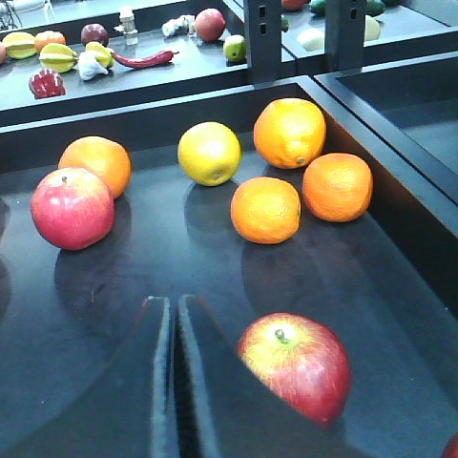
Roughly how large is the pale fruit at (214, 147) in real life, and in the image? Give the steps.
Real span ≈ 8.2 cm
Opposite edges: (187, 175), (232, 130)
Span in pixels = √((232 - 187)² + (175 - 130)²) = 64 px
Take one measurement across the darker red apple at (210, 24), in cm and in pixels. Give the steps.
Real span ≈ 8.1 cm
Opposite edges: (194, 30), (224, 20)
Span in pixels = √((224 - 194)² + (30 - 20)²) = 32 px
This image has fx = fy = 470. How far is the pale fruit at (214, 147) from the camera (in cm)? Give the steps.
Distance = focal length · real span / span in pixels = 470 · 8.2 / 64 = 60.2 cm
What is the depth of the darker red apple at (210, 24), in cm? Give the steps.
Distance = focal length · real span / span in pixels = 470 · 8.1 / 32 = 119.0 cm
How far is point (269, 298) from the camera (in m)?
0.455
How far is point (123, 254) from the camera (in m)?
0.550
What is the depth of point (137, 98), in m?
0.843
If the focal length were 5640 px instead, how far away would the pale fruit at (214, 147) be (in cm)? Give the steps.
Distance = focal length · real span / span in pixels = 5640 · 8.2 / 64 = 722.6 cm
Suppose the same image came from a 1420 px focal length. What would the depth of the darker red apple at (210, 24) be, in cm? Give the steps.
Distance = focal length · real span / span in pixels = 1420 · 8.1 / 32 = 359.4 cm
